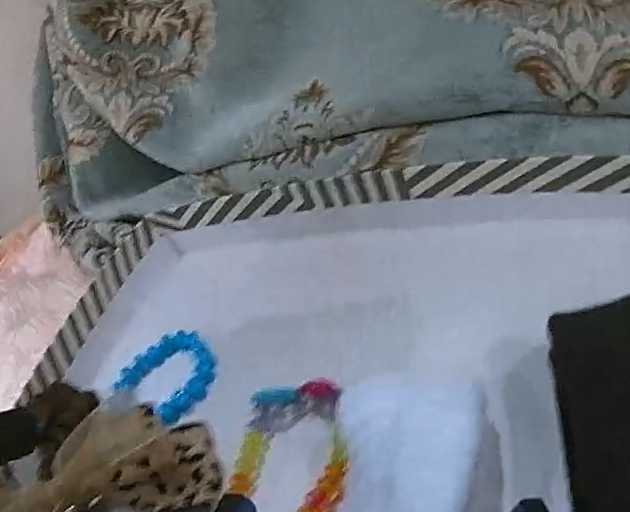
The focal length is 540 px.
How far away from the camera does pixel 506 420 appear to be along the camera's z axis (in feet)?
0.578

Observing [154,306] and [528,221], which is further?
[154,306]

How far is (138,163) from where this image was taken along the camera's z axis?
0.438m

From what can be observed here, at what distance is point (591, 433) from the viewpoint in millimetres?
130

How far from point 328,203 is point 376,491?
0.184m

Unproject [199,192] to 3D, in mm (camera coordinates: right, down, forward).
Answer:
(-89, -51, 406)

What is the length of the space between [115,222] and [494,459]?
0.364 meters

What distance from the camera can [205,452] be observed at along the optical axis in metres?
0.215

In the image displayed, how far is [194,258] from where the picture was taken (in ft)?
1.141

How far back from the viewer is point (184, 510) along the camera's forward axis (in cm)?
20.0

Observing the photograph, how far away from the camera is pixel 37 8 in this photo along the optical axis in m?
0.474

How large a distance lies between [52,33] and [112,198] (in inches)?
6.37

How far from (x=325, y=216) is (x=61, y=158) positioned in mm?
304

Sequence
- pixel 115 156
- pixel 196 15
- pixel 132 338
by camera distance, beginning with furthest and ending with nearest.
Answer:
pixel 115 156, pixel 196 15, pixel 132 338

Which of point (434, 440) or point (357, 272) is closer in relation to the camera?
point (434, 440)

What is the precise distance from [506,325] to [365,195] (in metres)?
0.108

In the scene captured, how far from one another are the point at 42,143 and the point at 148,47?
0.482 ft

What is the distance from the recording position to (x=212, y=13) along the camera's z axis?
0.339 m

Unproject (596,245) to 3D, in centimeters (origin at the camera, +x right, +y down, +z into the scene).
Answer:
(12.7, -0.9, 22.2)

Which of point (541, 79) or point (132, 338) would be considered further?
point (132, 338)

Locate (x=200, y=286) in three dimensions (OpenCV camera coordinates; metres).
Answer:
(-0.069, 0.017, 0.321)

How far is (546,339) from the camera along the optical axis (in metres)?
0.196

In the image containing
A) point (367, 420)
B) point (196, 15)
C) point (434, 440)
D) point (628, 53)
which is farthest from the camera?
point (196, 15)
